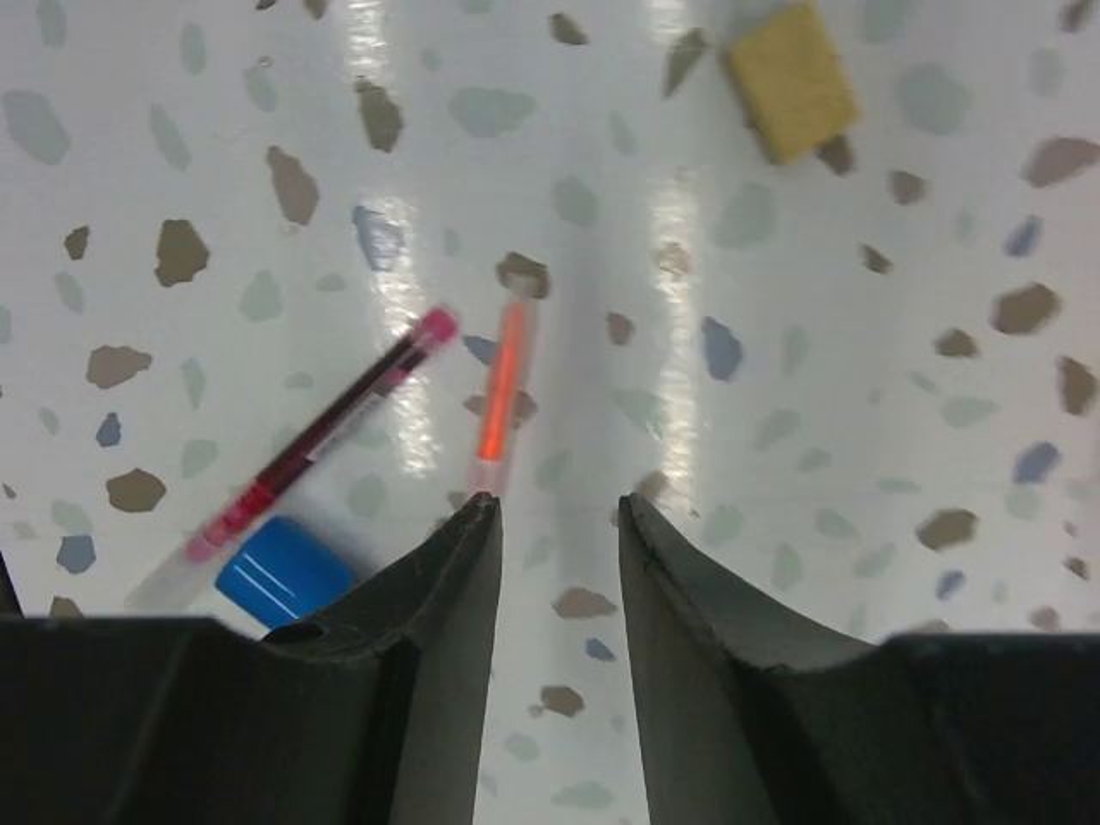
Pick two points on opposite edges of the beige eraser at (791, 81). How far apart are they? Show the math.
Real size ≈ 2.4 cm
Opposite edges: (746, 102), (839, 60)
Size in pixels = √((839 − 746)² + (102 − 60)²) = 102 px
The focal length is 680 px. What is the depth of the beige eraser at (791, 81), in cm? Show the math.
Distance = focal length × real size / size in pixels = 680 × 2.4 / 102 = 16.0 cm
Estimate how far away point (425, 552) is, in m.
0.10
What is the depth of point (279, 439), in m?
0.21
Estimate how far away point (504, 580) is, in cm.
22.2
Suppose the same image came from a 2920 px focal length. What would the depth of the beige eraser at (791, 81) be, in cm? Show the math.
Distance = focal length × real size / size in pixels = 2920 × 2.4 / 102 = 68.7 cm
